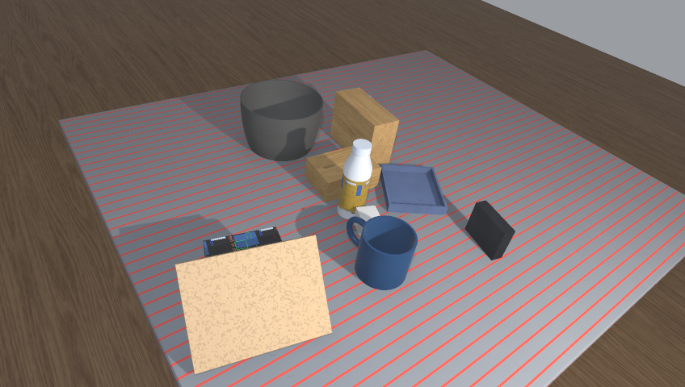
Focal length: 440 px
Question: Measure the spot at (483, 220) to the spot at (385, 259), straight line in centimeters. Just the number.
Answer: 22

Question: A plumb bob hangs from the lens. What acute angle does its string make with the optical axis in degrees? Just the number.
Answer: 50

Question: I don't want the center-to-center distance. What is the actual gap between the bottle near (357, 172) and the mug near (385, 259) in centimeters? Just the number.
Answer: 5

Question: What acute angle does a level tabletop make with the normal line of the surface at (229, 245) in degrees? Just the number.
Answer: 90

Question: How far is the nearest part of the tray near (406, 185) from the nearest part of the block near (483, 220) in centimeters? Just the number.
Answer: 4

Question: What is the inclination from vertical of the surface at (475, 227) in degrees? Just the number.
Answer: 0

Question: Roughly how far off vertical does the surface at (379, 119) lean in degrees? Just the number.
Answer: 90

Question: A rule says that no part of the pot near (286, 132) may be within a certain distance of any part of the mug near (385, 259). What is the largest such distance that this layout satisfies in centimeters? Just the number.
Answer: 22

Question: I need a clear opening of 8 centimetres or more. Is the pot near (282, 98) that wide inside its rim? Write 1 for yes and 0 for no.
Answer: 1

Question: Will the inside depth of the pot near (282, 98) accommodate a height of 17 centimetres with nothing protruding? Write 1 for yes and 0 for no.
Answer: 0

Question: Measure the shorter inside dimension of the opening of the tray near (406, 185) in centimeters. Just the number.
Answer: 10

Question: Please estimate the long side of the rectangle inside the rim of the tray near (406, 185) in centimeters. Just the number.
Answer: 11

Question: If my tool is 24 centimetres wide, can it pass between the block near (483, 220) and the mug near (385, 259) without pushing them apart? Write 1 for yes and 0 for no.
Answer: 0

